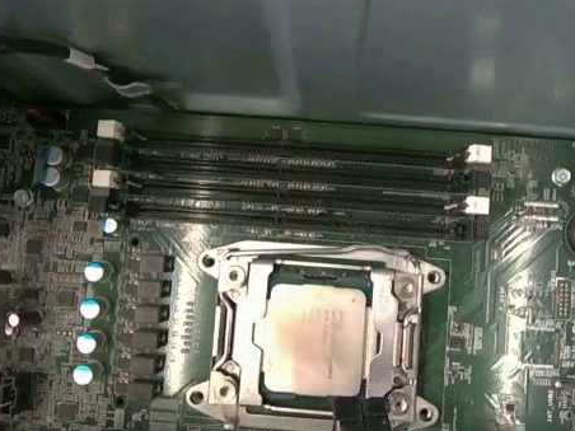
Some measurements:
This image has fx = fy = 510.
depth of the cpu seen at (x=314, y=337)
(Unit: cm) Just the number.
19.9
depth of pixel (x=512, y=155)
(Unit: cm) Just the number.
20.9
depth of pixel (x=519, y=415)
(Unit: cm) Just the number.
19.7
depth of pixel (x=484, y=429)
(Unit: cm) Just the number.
19.7
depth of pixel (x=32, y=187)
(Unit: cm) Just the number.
22.4
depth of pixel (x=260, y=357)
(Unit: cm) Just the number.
20.1
